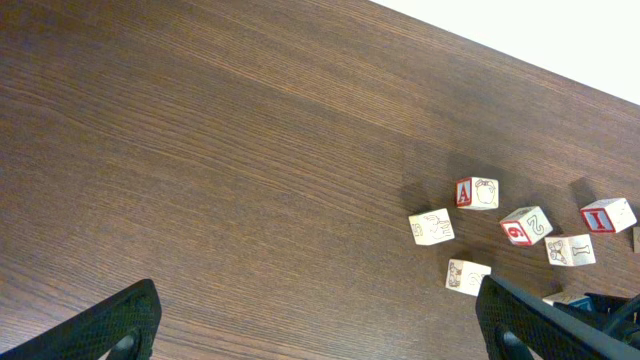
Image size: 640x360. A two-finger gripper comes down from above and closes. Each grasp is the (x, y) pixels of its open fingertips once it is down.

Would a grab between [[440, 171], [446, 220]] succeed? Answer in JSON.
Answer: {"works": false, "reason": "misses"}

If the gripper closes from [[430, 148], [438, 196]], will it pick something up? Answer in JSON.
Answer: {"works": false, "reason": "misses"}

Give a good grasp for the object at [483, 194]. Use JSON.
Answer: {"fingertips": [[467, 173], [474, 217]]}

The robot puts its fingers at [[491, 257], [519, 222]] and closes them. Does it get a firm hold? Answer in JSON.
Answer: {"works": false, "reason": "finger_hits_object"}

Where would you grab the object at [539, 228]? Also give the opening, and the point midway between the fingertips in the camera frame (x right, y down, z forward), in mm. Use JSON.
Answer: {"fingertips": [[516, 199], [524, 252]], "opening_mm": 59, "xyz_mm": [223, 50, 360]}

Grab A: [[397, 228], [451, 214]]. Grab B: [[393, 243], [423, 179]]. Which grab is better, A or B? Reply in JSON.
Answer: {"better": "A", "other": "slips"}

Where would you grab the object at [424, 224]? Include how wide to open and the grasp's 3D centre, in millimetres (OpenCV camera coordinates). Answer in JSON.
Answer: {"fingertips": [[413, 261], [438, 194]], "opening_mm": 77, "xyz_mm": [111, 49, 343]}

